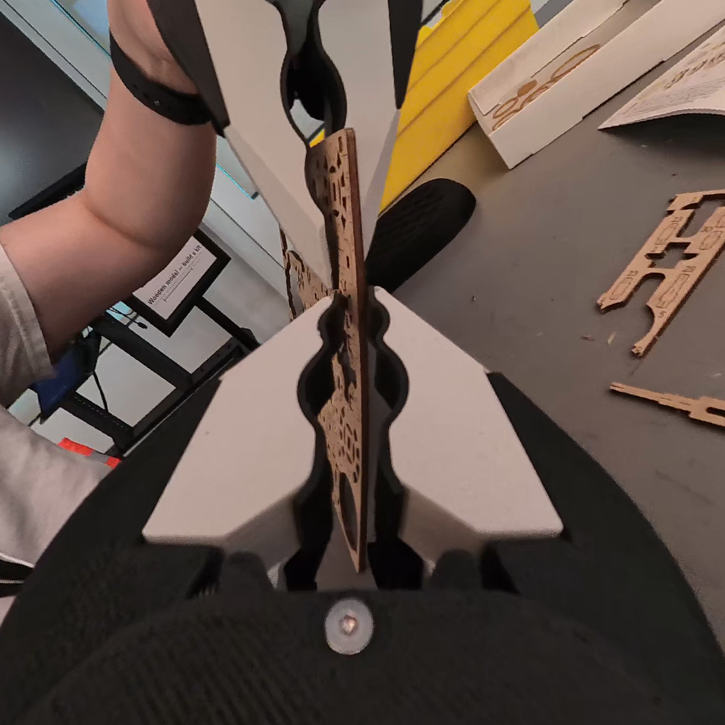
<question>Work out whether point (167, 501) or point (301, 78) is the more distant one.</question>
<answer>Point (301, 78)</answer>
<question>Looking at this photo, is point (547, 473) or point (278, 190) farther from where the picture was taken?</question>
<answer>Point (278, 190)</answer>
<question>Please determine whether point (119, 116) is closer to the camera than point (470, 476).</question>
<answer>No</answer>
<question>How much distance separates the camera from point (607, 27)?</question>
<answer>37.1 cm</answer>
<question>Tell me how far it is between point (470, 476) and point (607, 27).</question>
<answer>49.0 cm</answer>
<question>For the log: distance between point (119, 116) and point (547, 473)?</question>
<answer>33.3 cm</answer>
